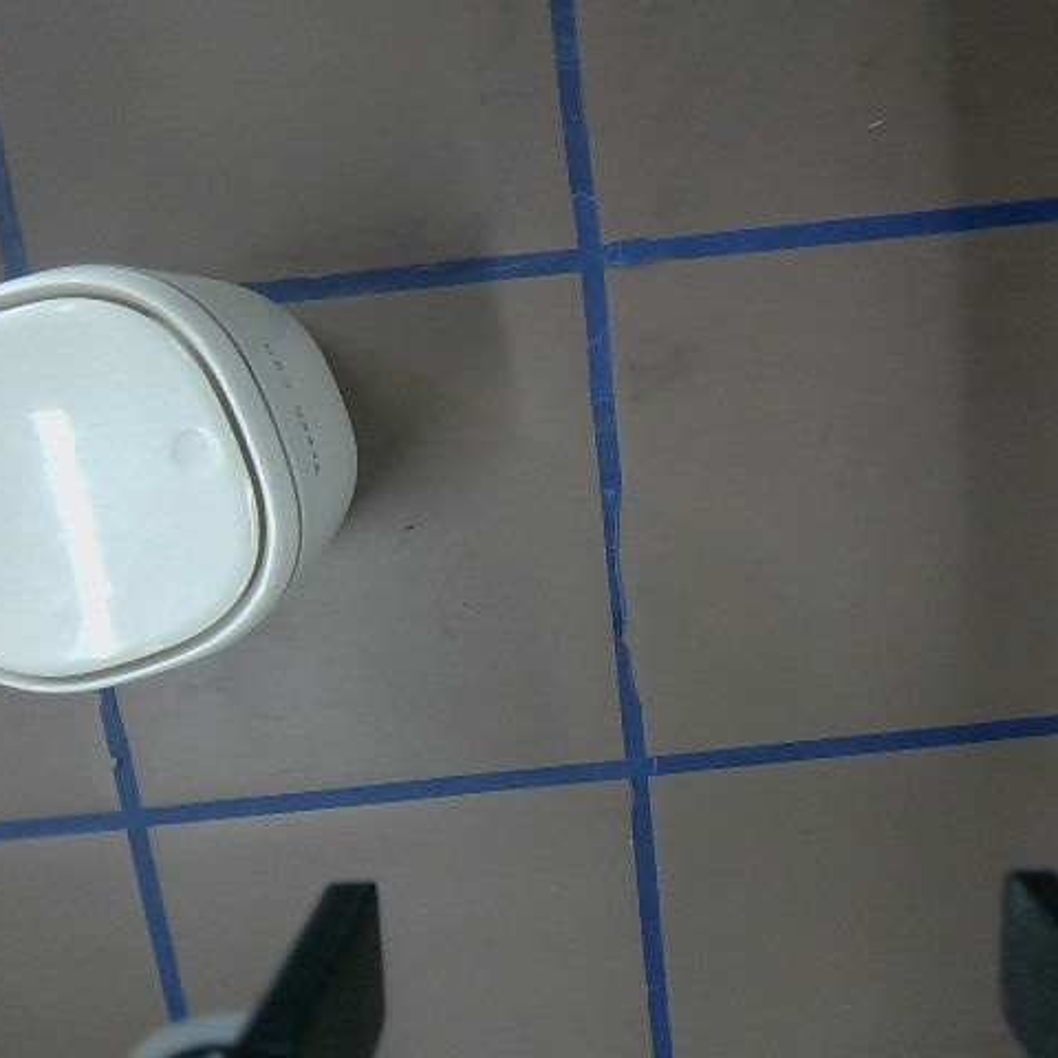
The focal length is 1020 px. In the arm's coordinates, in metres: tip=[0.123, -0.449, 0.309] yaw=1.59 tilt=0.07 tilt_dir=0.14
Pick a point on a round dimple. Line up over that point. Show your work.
Round dimple: at (195, 446)
Going straight down, the gripper lands at: (630, 543)
Gap right in the picture: about -0.138 m
Gap up in the picture: about 0.060 m
Picture right, in the arm's axes = (cos(yaw), sin(yaw)) = (cos(1.59), sin(1.59)) = (-0.019, 1.000)
Picture up, in the arm's axes = (-sin(yaw), cos(yaw)) = (-1.000, -0.019)
Move = gap right * picture right + gap up * picture up = -0.138 * (-0.019, 1.000) + 0.060 * (-1.000, -0.019) = (-0.057, -0.139) m
Target = tip + move = (0.123, -0.449) + (-0.057, -0.139) = (0.066, -0.588) m
Distance to move = sqrt((-0.057)^2 + (-0.139)^2) = 0.150 m
Lined up to begin with (within 0.02 m)? 0.150 >= 0.02, so no
